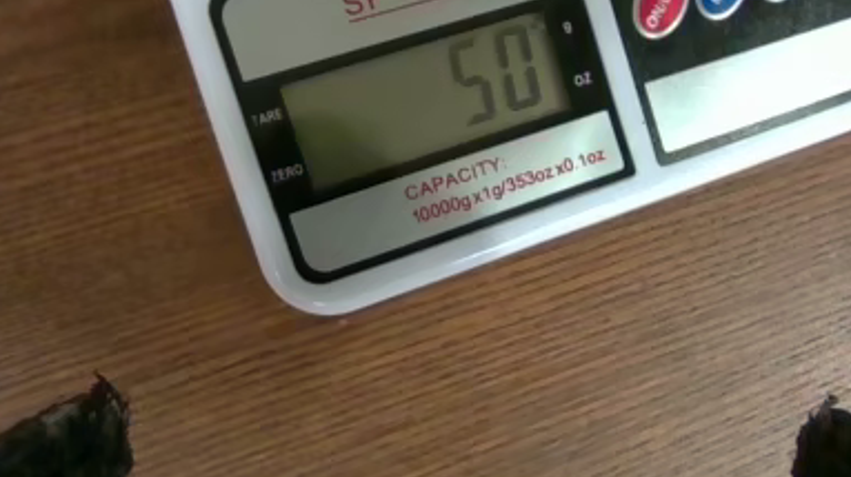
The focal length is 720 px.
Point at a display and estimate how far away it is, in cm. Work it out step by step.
Location: (425, 98)
Edges: (296, 139), (557, 59)
Apparent span = √((557 − 296)² + (139 − 59)²) = 273 px
Physical span ≈ 5.2 cm
Distance from the camera = focal length × physical span / apparent span = 720 × 5.2 / 273 = 13.7 cm
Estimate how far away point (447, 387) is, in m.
0.150
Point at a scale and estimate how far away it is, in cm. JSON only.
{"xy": [541, 9], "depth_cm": 14.0}
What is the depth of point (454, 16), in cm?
13.6
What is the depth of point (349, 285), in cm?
13.2
